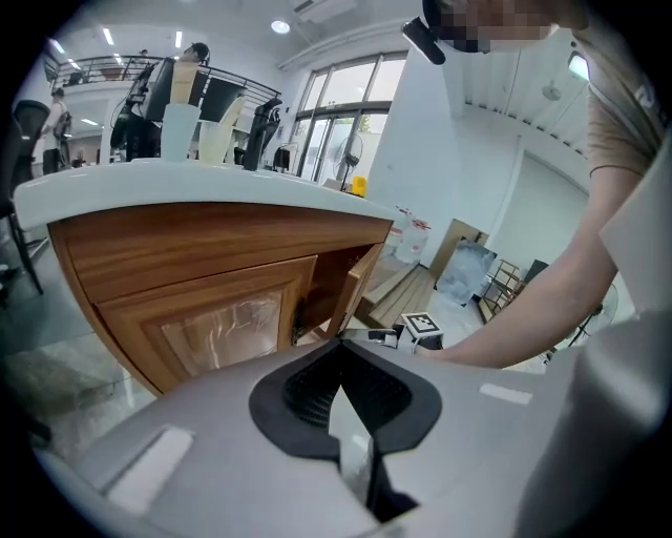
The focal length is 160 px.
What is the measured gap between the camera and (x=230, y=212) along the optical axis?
0.405 ft

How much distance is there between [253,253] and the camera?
0.536 feet

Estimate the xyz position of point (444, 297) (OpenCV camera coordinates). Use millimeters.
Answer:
(1366, 423, 1810)

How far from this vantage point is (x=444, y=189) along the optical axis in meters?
2.054

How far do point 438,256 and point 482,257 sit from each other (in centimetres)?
78.5

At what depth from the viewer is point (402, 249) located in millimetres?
1939

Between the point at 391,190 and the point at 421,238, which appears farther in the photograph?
the point at 391,190

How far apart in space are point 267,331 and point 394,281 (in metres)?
1.276

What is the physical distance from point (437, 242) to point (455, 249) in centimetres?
62.0

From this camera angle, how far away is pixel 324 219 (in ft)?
0.737

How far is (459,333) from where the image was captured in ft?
4.008

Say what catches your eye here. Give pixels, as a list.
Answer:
- open door (357, 289)

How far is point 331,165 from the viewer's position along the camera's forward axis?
11.937 feet

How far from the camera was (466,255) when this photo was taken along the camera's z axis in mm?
1631

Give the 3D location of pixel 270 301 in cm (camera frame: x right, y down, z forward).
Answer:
(-9.8, 5.1, 21.4)

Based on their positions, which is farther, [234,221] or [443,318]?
[443,318]

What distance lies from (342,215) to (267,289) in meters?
0.162

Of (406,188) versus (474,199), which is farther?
(406,188)
